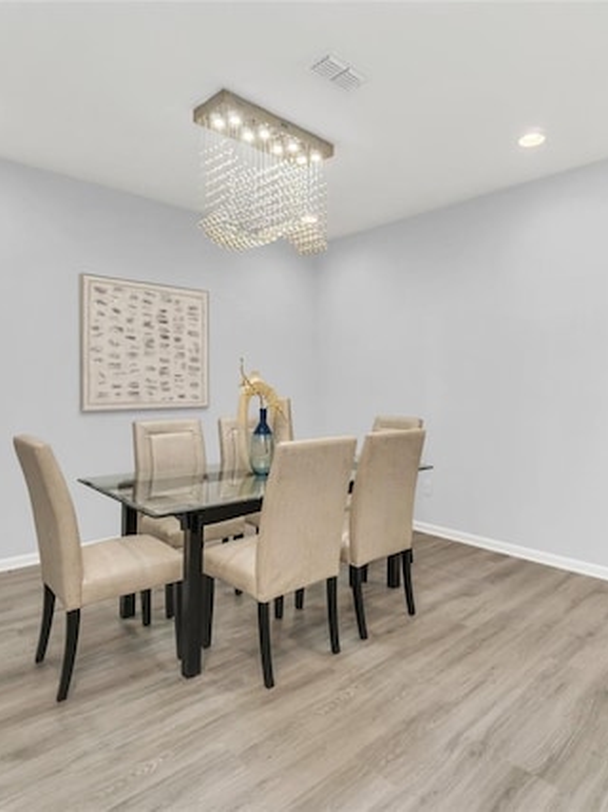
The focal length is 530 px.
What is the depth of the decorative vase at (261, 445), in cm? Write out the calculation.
Edge pixels: (262, 406), (262, 476)
True span: about 38.1 cm
Span in pixels = 476 - 406 = 70 px
Depth = focal length * true span / span in pixels = 530 * 38.1 / 70 = 288.5 cm
